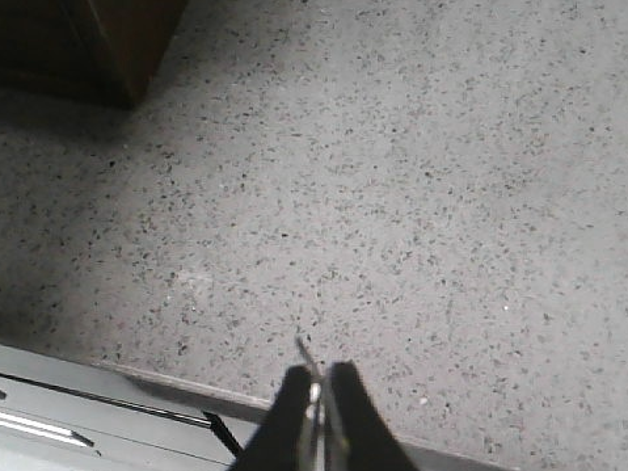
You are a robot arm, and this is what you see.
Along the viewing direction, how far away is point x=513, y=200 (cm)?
28.7

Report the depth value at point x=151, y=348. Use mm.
263

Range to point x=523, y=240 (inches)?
10.9

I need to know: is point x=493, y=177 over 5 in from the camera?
Yes.

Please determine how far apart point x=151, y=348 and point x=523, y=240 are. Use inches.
6.4

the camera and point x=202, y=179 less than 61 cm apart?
Yes.

